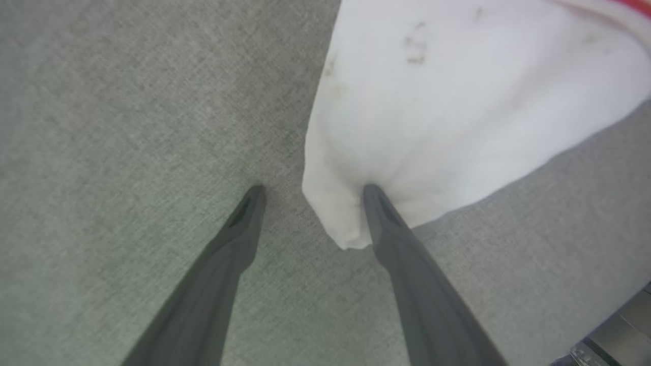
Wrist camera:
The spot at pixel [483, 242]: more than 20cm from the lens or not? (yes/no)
No
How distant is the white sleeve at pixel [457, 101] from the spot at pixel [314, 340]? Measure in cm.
My estimate is 11.8cm.
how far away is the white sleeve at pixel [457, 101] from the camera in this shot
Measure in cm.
It's 8.9cm away.
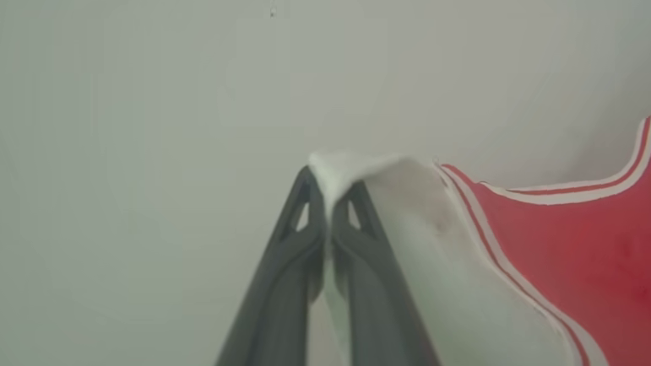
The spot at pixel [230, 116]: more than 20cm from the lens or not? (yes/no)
Yes
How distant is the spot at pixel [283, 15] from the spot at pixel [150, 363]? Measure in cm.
My estimate is 29.0cm.
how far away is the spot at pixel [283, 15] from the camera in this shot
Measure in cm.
It's 28.9cm away.
